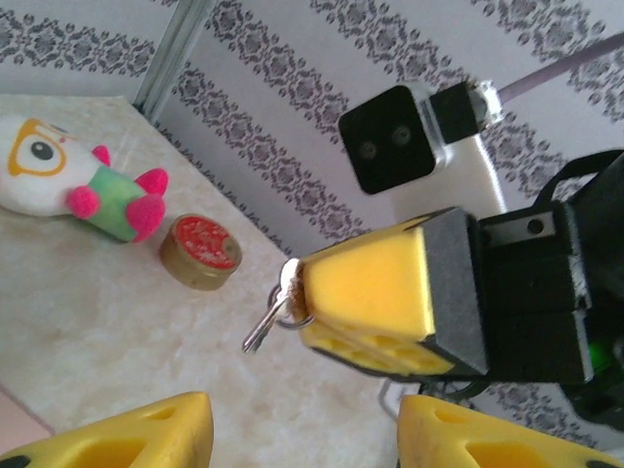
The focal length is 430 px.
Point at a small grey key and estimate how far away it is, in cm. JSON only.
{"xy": [291, 268], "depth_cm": 12.5}
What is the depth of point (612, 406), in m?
0.231
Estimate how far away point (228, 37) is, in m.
0.721
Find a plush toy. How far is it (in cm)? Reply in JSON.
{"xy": [28, 163], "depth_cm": 40.5}
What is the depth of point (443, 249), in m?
0.136
